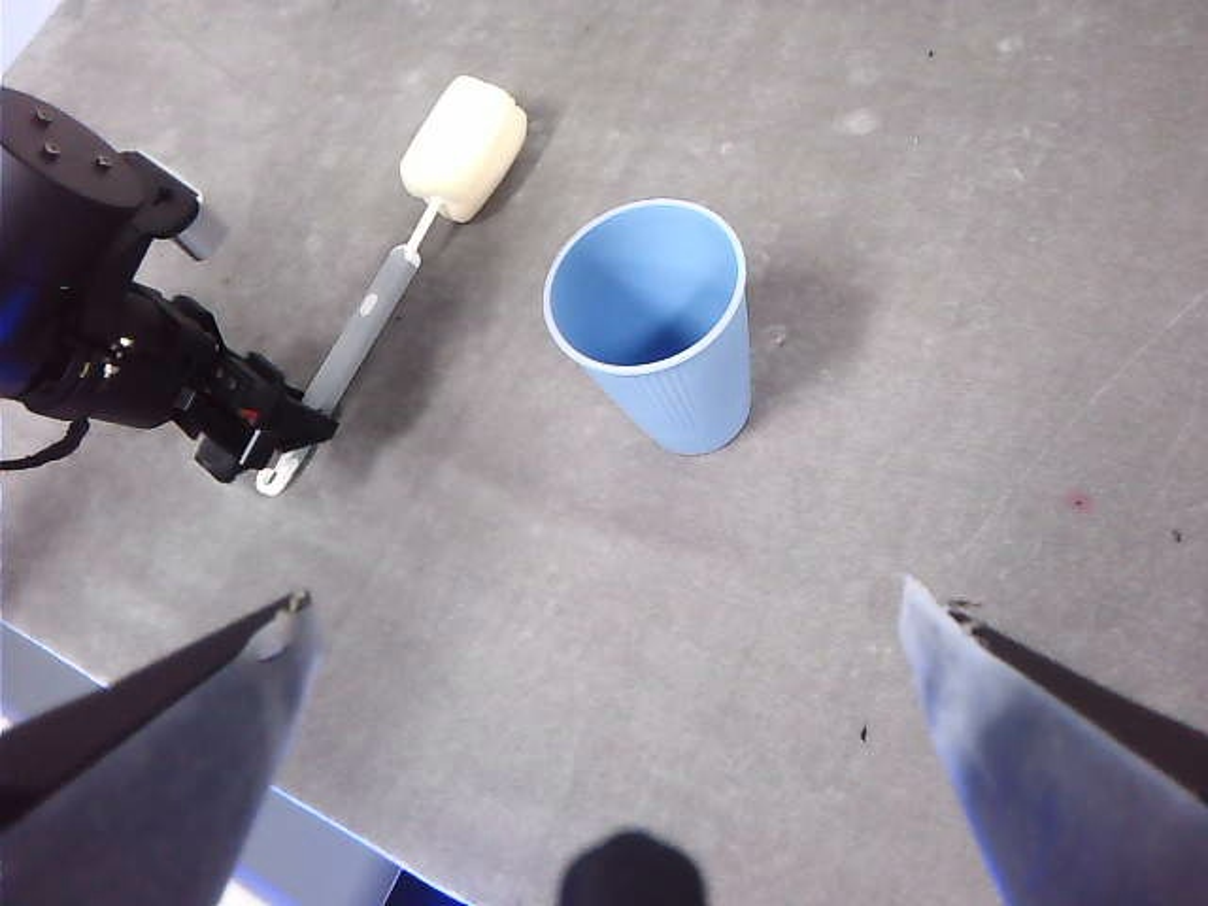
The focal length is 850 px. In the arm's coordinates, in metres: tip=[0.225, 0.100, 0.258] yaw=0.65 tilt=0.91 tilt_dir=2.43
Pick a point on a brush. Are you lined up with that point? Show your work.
Brush: pixel (369, 321)
Where the gripper would land if it went straight down: (767, 809)
Offset right in the picture ≈ -0.212 m
Offset up in the picture ≈ 0.268 m
Picture right, in the arm's axes = (cos(yaw), sin(yaw)) = (cos(0.65), sin(0.65)) = (0.796, 0.605)
Picture up, in the arm's axes = (-sin(yaw), cos(yaw)) = (-0.605, 0.796)
Move = offset right × picture right + offset up × picture up = -0.212 × (0.796, 0.605) + 0.268 × (-0.605, 0.796) = (-0.331, 0.085) m
New position = tip + move = (0.225, 0.100) + (-0.331, 0.085) = (-0.106, 0.185) m
Distance to move = √((-0.331)² + 0.085²) = 0.342 m
Lined up (within 0.02 m)? 0.342 ≥ 0.02, so no
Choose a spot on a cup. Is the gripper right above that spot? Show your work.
Cup: pixel (652, 321)
Where the gripper would land if it went straight down: (767, 809)
Offset right in the picture ≈ -0.035 m
Offset up in the picture ≈ 0.212 m
Picture right, in the arm's axes = (cos(yaw), sin(yaw)) = (cos(0.65), sin(0.65)) = (0.796, 0.605)
Picture up, in the arm's axes = (-sin(yaw), cos(yaw)) = (-0.605, 0.796)
Move = offset right × picture right + offset up × picture up = -0.035 × (0.796, 0.605) + 0.212 × (-0.605, 0.796) = (-0.156, 0.148) m
New position = tip + move = (0.225, 0.100) + (-0.156, 0.148) = (0.069, 0.248) m
Distance to move = √((-0.156)² + 0.148²) = 0.215 m
Lined up (within 0.02 m)? 0.215 ≥ 0.02, so no
